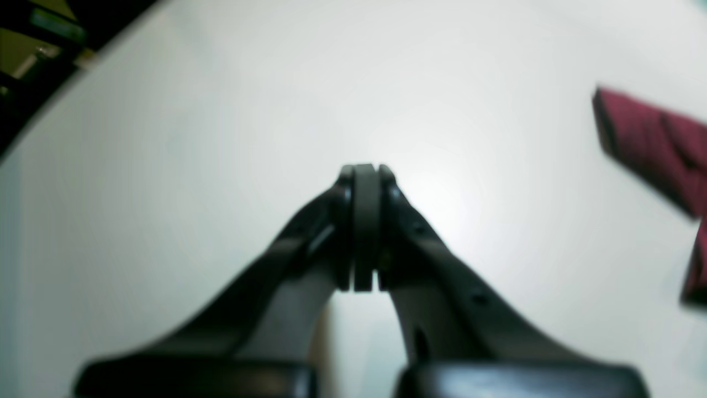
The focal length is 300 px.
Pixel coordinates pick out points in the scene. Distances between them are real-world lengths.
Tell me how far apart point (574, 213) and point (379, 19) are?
0.687 ft

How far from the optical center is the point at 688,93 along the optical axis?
0.23 metres

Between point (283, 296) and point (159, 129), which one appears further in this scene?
point (159, 129)

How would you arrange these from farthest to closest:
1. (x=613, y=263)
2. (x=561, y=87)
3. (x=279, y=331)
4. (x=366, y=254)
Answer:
1. (x=561, y=87)
2. (x=613, y=263)
3. (x=366, y=254)
4. (x=279, y=331)

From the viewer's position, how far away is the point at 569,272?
15.9 centimetres

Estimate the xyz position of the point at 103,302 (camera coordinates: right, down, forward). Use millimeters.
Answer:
(-121, 47, 140)

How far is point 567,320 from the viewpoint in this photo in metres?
0.15

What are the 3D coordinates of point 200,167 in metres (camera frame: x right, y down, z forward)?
(-0.094, -0.020, 0.177)

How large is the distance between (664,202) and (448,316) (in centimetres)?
20.8

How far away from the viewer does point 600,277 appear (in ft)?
0.52

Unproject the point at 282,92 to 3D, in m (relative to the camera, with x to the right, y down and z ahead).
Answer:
(-0.053, -0.076, 0.208)

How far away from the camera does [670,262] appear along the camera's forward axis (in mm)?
164

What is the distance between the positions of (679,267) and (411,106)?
18.0 cm

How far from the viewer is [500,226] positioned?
0.553 ft

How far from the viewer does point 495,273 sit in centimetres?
15.6

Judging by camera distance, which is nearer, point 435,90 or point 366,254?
point 366,254

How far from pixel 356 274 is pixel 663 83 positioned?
0.969 ft

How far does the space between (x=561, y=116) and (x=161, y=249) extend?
26.3 cm

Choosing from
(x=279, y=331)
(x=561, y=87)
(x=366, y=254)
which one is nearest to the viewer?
(x=279, y=331)

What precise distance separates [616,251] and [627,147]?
0.07m

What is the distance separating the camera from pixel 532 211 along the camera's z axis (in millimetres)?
174

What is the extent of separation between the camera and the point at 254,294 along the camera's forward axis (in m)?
0.06

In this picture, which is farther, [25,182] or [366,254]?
[25,182]
